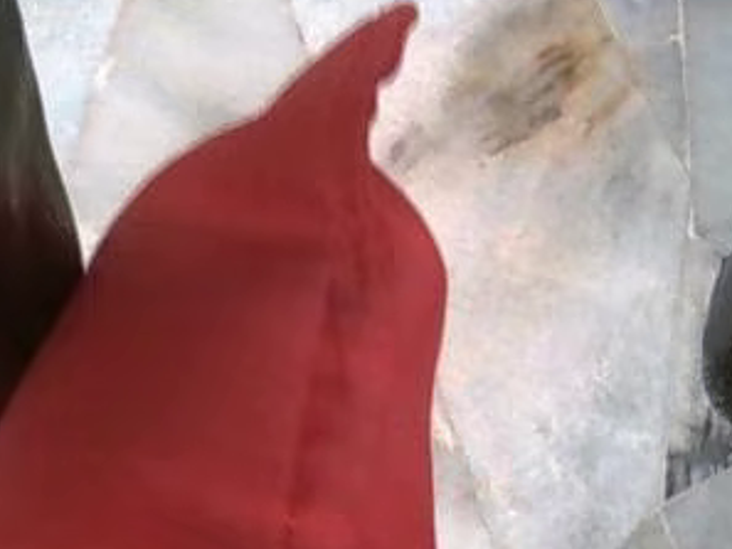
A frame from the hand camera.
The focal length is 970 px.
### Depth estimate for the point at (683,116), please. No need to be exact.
82 cm

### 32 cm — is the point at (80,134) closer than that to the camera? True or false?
false

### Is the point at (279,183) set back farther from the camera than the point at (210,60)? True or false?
false

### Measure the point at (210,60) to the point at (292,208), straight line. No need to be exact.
64 cm

